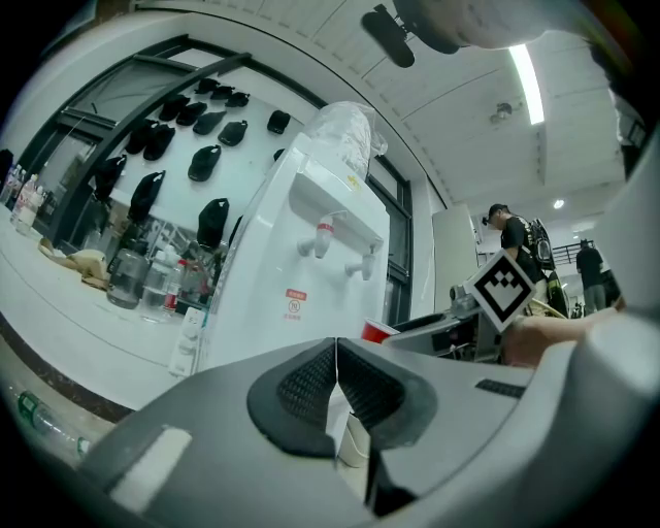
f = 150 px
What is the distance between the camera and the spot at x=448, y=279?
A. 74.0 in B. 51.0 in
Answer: B
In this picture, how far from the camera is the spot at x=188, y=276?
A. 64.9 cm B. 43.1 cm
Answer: A
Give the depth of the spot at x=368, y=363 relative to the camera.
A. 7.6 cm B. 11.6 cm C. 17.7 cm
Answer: A
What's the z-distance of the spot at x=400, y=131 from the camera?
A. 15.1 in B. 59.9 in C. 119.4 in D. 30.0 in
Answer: B
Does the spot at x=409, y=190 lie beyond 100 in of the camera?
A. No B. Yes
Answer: A
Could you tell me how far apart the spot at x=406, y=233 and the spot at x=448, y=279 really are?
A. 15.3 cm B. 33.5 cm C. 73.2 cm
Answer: C
